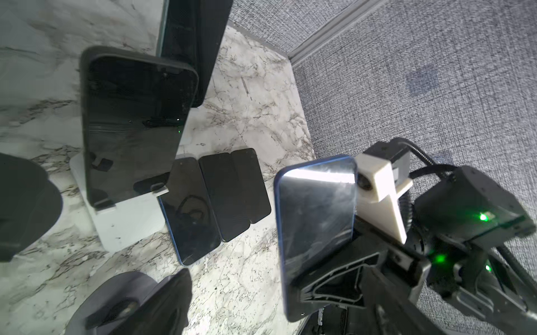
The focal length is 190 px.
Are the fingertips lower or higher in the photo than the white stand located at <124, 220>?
Lower
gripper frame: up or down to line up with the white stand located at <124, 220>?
down
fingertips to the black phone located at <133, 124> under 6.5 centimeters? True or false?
False
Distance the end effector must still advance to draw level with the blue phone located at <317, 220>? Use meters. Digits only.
0.051
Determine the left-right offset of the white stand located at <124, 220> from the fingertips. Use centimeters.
18.0 left
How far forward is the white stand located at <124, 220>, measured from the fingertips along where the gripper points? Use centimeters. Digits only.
11.7
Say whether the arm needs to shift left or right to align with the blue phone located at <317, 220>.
right
